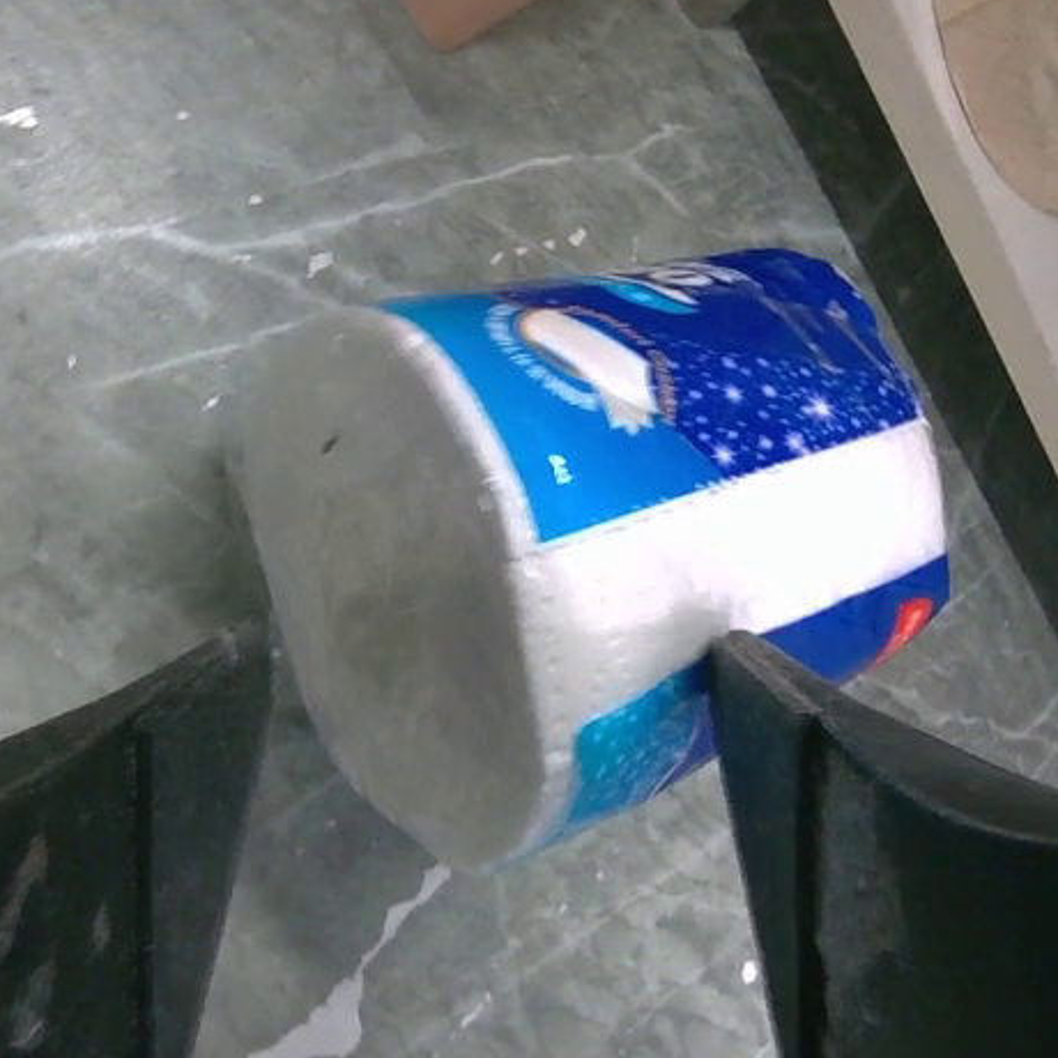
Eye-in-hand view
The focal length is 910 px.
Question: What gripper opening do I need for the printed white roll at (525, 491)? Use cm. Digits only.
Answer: 9.0

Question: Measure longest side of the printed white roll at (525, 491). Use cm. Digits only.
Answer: 13.4

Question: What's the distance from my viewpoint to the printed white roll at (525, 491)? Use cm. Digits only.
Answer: 12.6

